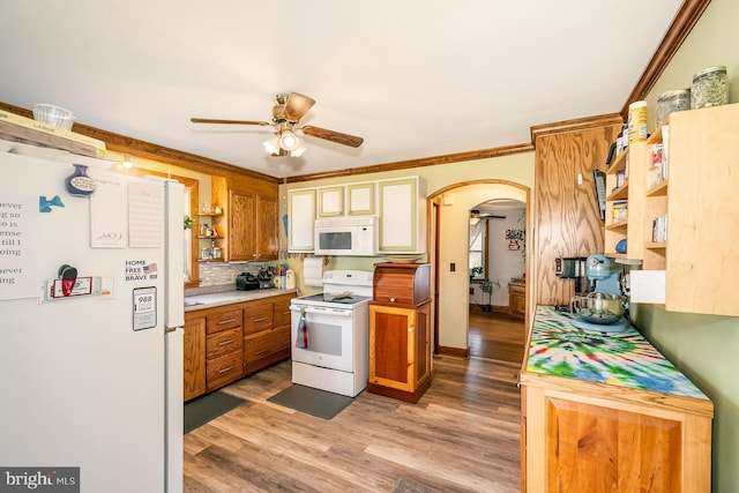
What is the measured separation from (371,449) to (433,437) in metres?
0.51

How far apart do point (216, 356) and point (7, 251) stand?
2.53m

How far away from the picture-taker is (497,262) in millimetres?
7395

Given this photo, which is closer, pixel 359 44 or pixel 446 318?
pixel 359 44

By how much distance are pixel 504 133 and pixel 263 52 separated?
6.86 ft

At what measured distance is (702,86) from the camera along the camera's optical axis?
101 cm

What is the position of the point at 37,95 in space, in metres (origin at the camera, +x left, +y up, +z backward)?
(2.17, 0.99, -2.03)

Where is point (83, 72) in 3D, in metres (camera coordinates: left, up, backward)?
(1.65, 1.00, -1.78)

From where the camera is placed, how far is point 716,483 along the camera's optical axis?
1093 mm

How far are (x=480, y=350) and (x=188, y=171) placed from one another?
4435mm

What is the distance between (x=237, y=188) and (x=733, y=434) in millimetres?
4182

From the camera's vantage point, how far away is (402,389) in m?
2.96

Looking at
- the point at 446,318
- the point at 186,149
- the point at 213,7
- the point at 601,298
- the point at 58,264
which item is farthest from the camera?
the point at 446,318

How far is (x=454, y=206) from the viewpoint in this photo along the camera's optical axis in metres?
4.39

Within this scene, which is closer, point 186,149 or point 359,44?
point 359,44

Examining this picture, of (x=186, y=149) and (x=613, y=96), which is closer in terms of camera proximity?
(x=613, y=96)

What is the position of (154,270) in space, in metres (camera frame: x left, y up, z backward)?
(0.88, -0.10, -1.26)

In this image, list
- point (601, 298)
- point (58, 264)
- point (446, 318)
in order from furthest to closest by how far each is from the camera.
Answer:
point (446, 318)
point (601, 298)
point (58, 264)

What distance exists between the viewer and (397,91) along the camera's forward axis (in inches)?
79.5

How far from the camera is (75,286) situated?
103 cm

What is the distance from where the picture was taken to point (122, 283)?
1.16 m

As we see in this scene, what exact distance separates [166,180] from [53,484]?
1093 millimetres

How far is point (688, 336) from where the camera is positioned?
1.29m
